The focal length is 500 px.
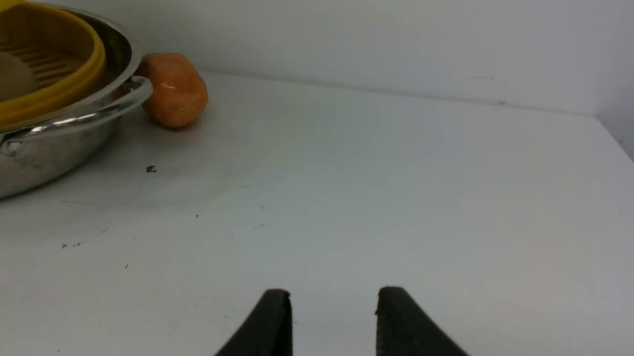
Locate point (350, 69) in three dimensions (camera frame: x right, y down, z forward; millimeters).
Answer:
(38, -122, 565)

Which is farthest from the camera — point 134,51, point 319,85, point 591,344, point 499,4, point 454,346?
point 319,85

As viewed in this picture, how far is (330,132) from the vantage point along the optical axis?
0.491 meters

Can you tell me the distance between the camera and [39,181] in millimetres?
378

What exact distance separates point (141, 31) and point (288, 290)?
0.384m

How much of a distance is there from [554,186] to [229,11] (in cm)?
36.8

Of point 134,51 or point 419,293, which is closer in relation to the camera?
point 419,293

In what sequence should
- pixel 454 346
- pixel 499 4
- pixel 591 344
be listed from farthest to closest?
pixel 499 4, pixel 591 344, pixel 454 346

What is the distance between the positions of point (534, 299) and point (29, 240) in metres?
0.341

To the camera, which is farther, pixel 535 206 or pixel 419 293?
pixel 535 206

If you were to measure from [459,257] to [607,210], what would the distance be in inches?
6.25

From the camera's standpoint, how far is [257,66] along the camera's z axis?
57.6 centimetres

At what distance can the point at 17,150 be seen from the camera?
34.6 cm

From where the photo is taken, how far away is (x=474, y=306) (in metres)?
0.323

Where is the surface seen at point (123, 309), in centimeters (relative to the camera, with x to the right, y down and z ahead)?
(-11.6, 7.9, 29.9)

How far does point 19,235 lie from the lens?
13.54 inches

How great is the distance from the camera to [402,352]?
89 mm

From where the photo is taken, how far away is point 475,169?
1.504 ft

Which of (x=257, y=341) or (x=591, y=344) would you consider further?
(x=591, y=344)

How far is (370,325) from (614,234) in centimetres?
22.8

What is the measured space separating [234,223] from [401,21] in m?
0.294

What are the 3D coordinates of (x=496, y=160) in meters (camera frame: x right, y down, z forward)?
(0.169, -0.017, 0.472)

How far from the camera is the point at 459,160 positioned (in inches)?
18.39
